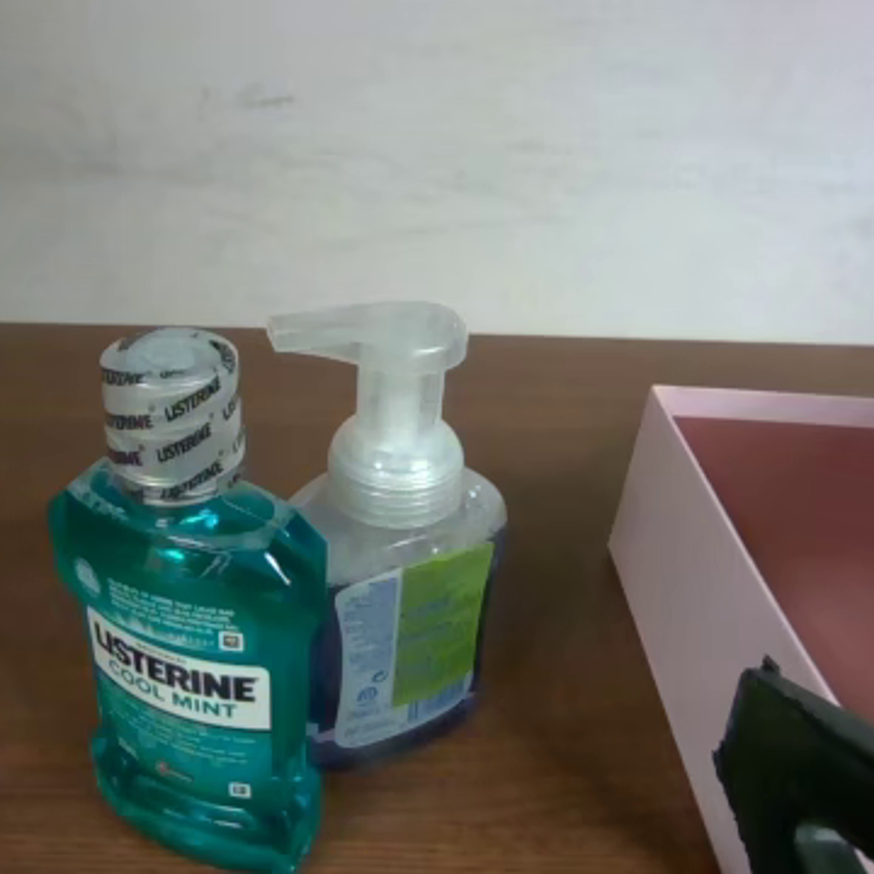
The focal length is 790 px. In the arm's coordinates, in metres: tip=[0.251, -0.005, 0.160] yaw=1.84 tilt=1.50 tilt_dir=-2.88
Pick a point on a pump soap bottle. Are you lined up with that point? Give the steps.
Pump soap bottle: at (406, 511)
Going straight down, the gripper lands: below the image
Offset right in the image ≈ 0.019 m
Offset up in the image ≈ 0.123 m
Image right, in the arm's axes = (cos(yaw), sin(yaw)) = (cos(1.84), sin(1.84)) = (-0.266, 0.964)
Image up, in the arm's axes = (-sin(yaw), cos(yaw)) = (-0.964, -0.266)
Move = offset right × image right + offset up × image up = 0.019 × (-0.266, 0.964) + 0.123 × (-0.964, -0.266) = (-0.124, -0.014) m
Goal = tip + move = (0.251, -0.005) + (-0.124, -0.014) = (0.127, -0.019) m
Distance to move = √((-0.124)² + (-0.014)²) = 0.125 m
Lined up (within 0.02 m)? 0.125 ≥ 0.02, so no
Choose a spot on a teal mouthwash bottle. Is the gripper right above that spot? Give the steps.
Teal mouthwash bottle: at (190, 557)
Going straight down, the gripper lands: below the image
Offset right in the image ≈ -0.036 m
Offset up in the image ≈ 0.081 m
Image right, in the arm's axes = (cos(yaw), sin(yaw)) = (cos(1.84), sin(1.84)) = (-0.266, 0.964)
Image up, in the arm's axes = (-sin(yaw), cos(yaw)) = (-0.964, -0.266)
Move = offset right × image right + offset up × image up = -0.036 × (-0.266, 0.964) + 0.081 × (-0.964, -0.266) = (-0.069, -0.056) m
Goal = tip + move = (0.251, -0.005) + (-0.069, -0.056) = (0.182, -0.061) m
Distance to move = √((-0.069)² + (-0.056)²) = 0.089 m
Lined up (within 0.02 m)? 0.089 ≥ 0.02, so no
